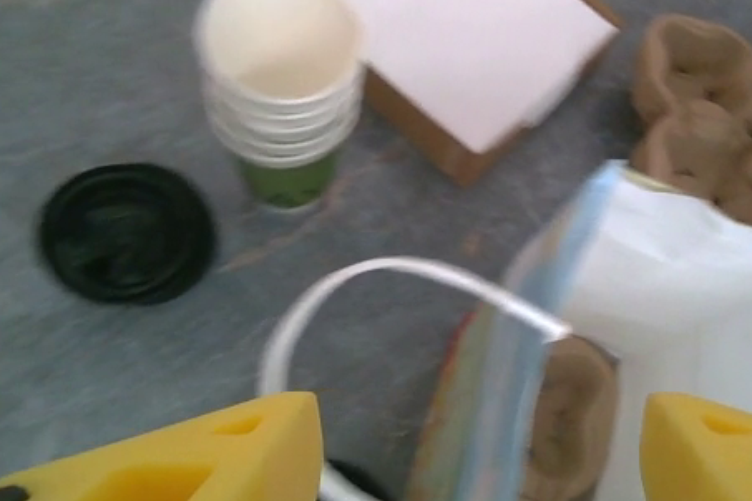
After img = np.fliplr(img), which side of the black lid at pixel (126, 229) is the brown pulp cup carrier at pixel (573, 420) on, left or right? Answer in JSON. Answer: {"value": "left"}
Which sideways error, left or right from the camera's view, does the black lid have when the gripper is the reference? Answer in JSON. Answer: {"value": "left"}
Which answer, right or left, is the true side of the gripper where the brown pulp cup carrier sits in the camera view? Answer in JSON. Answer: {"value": "right"}
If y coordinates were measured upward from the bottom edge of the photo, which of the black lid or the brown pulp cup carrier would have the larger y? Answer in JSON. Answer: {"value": "the black lid"}
